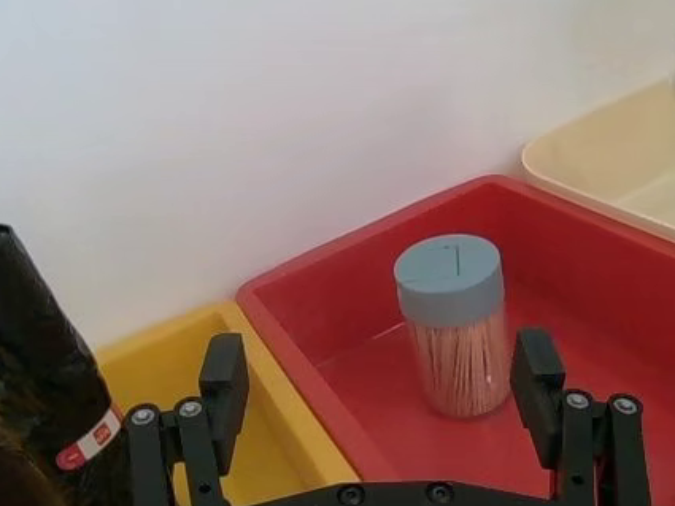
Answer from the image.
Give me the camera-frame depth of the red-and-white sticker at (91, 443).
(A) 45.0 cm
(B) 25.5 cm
(B)
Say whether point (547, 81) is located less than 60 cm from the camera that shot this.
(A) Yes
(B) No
(A)
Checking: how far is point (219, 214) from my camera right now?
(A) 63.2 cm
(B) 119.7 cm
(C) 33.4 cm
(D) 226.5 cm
(C)
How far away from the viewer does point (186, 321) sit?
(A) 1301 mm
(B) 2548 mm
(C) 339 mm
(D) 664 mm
(C)
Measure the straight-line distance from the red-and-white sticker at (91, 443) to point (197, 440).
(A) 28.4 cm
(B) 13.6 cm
(B)
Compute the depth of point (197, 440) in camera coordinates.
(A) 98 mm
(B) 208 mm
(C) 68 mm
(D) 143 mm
(D)
